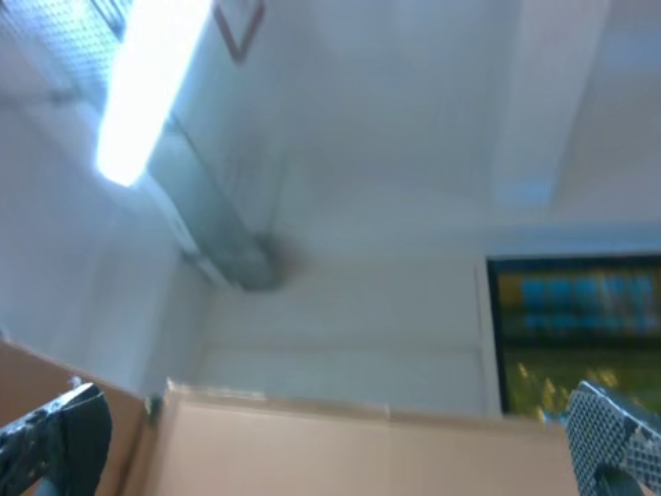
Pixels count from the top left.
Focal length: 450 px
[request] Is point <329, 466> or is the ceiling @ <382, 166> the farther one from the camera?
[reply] The ceiling @ <382, 166>.
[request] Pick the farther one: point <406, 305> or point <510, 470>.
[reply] Point <406, 305>.
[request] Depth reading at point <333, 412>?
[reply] ~3.2 ft.
